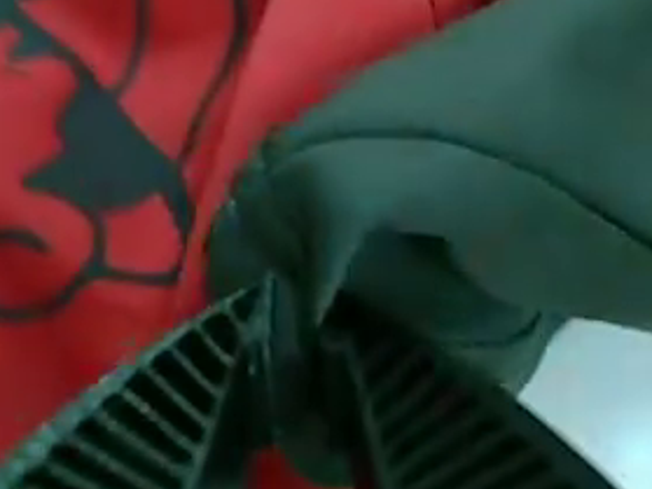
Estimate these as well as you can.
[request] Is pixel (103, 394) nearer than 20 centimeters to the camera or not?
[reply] yes
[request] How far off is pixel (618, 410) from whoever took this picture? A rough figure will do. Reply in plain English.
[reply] Estimated at 18 centimeters.
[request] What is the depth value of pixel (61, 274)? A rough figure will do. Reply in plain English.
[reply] Maybe 18 centimeters.
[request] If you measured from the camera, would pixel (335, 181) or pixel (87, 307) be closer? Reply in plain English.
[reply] Looks like pixel (335, 181).
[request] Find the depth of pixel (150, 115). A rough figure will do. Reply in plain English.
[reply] Looks like 20 centimeters.
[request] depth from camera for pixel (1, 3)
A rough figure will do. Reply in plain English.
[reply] 20 centimeters, roughly.
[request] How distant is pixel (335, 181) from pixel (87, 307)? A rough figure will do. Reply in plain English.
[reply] Approximately 6 centimeters.
